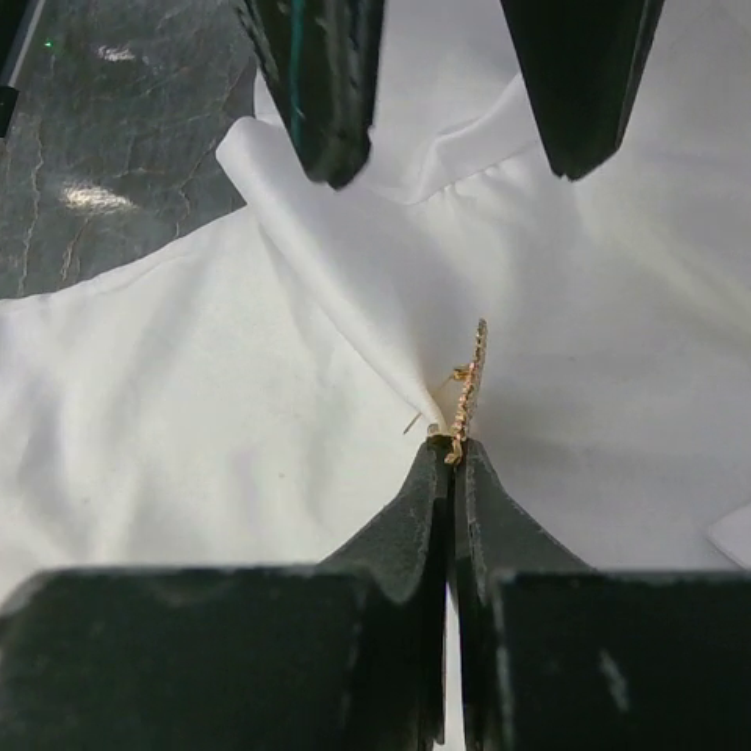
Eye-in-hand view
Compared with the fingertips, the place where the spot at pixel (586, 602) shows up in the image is lower.
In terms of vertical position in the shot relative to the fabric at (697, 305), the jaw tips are further down.
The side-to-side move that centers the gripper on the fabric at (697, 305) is 73 mm right.
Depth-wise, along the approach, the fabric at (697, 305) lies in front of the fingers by 55 mm.
